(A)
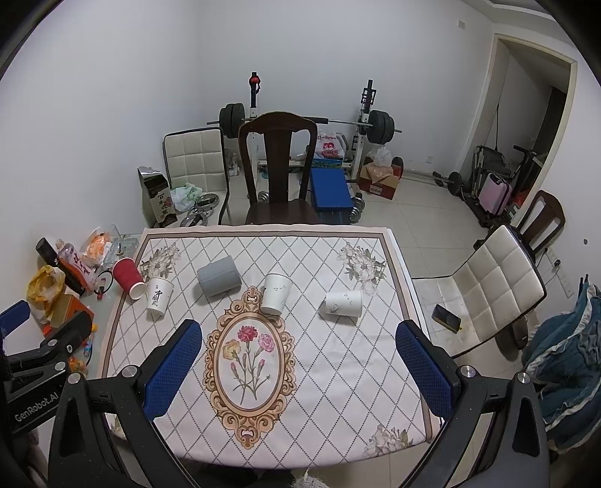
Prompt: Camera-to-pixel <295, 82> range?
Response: Roughly 1638 millimetres.

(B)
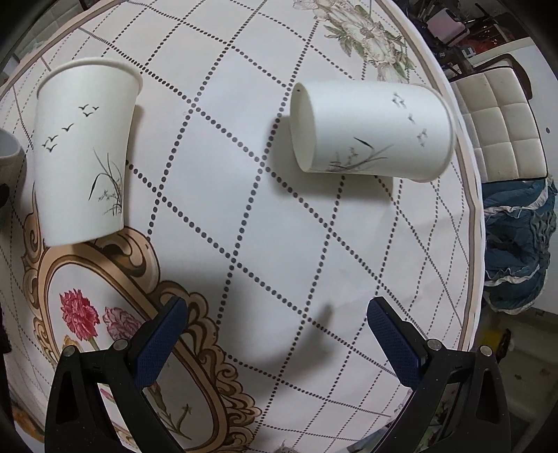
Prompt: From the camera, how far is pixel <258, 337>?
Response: Roughly 138 millimetres.

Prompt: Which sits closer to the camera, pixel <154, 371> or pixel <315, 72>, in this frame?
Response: Pixel <154, 371>.

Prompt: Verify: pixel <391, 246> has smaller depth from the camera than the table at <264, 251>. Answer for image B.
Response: No.

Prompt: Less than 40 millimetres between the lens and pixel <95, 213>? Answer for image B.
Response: No.

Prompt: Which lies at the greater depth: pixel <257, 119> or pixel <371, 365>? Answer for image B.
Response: Pixel <371, 365>.

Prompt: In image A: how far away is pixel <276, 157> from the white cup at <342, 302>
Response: Roughly 939 millimetres.

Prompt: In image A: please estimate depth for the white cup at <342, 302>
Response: Roughly 532 millimetres.

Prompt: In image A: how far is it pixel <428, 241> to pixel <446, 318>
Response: Roughly 1114 millimetres.

